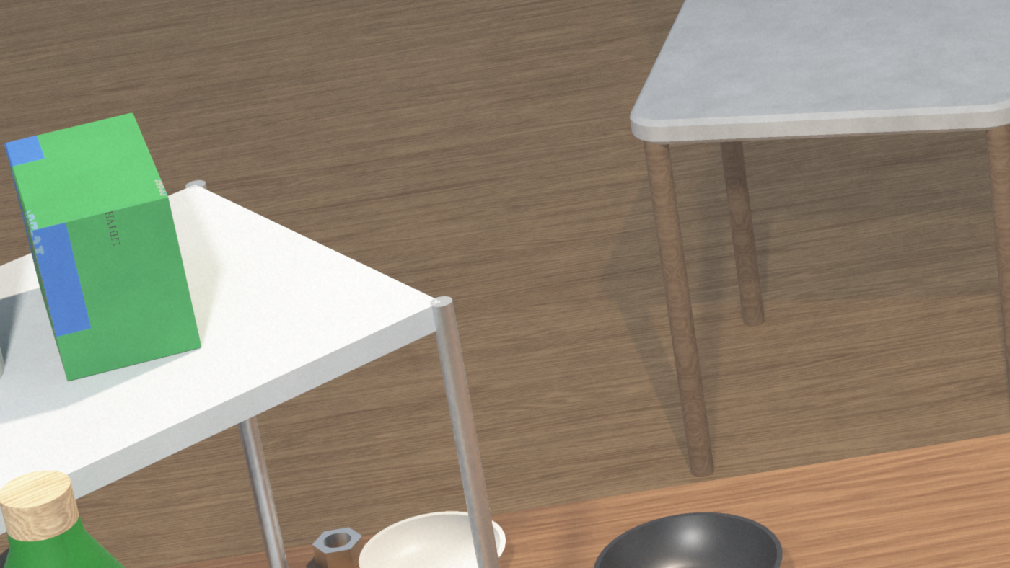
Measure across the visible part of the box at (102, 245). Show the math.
Physical span ≈ 6.6 cm
Edge pixels: (34, 262), (175, 228)
Span in the image = √((175 − 34)² + (262 − 228)²) = 145 px
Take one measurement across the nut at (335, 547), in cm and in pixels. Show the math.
Physical span ≈ 2.9 cm
Edge pixels: (313, 547), (363, 547)
Span in the image = 363 − 313 = 50 px
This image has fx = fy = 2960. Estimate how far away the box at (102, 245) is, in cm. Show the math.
Distance = focal length × physical span / span in the image = 2960 × 6.6 / 145 = 134.7 cm
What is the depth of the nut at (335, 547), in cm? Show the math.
Distance = focal length × physical span / span in the image = 2960 × 2.9 / 50 = 171.7 cm
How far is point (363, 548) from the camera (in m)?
1.702
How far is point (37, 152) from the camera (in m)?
1.434
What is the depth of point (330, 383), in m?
3.840
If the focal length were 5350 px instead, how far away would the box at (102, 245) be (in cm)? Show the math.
Distance = focal length × physical span / span in the image = 5350 × 6.6 / 145 = 243.5 cm
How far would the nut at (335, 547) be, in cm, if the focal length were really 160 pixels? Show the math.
Distance = focal length × physical span / span in the image = 160 × 2.9 / 50 = 9.3 cm
